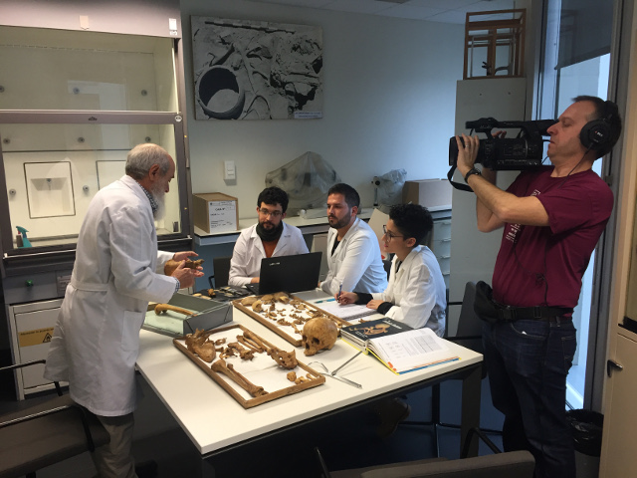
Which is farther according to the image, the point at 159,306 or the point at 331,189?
the point at 331,189

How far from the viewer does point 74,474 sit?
2225 mm

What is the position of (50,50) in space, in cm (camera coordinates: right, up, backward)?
(-158, 111, -298)

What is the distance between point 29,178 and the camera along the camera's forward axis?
301 cm

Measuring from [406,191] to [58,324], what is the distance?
10.8 feet

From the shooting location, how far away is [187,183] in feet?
10.1

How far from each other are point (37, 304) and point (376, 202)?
9.28 ft

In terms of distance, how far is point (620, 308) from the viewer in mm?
1678

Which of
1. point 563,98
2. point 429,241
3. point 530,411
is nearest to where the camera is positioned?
point 530,411

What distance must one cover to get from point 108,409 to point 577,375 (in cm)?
244

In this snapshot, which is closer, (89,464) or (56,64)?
(89,464)

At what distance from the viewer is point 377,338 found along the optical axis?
6.02 ft

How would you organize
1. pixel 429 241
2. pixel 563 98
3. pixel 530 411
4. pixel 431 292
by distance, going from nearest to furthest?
pixel 530 411 < pixel 431 292 < pixel 563 98 < pixel 429 241

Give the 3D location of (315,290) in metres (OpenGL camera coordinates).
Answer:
(-0.02, -0.26, -2.61)

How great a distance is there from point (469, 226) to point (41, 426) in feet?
8.28

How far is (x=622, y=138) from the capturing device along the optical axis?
214cm

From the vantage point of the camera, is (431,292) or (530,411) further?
(431,292)

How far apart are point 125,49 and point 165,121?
61 cm

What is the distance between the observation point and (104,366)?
180 centimetres

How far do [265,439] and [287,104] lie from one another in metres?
3.19

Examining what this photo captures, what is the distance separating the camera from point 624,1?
2.15 m

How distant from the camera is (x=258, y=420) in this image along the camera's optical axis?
1373 mm

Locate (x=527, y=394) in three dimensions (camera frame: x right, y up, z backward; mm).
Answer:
(700, -523, -1702)
